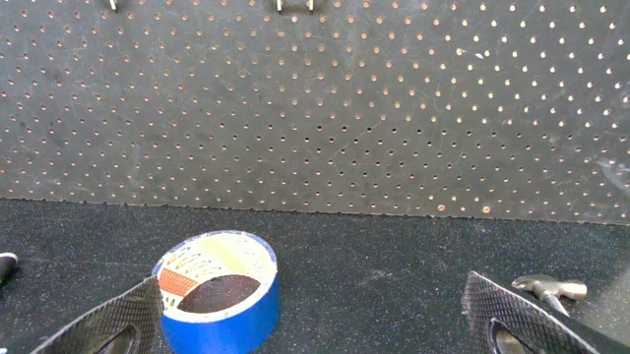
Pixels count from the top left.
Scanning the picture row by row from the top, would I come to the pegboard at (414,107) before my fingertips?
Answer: Yes.
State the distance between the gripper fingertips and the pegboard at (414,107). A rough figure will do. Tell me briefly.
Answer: 10 inches.
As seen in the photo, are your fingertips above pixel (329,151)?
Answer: No.
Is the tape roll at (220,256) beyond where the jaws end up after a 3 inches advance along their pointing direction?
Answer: Yes.
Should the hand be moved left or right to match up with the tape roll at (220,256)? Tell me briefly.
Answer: The tape roll at (220,256)? left.
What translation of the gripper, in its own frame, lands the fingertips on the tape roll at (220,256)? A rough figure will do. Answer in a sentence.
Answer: Move 3 inches to the left, 5 inches down and 6 inches forward.
